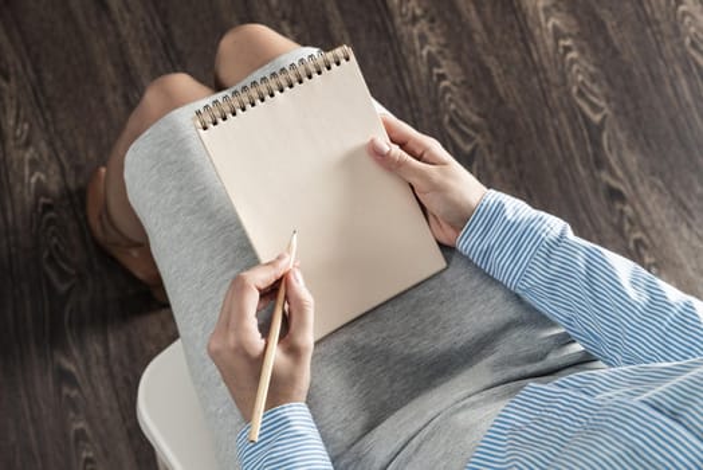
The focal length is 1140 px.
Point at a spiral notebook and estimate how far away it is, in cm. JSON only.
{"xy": [319, 185], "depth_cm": 94.4}
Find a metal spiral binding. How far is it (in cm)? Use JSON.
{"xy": [268, 86], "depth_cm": 92.7}
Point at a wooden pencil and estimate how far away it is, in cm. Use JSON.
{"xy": [271, 348], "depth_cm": 85.1}
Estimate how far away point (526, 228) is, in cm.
94.2
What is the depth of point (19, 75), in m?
1.369
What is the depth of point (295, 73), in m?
0.933
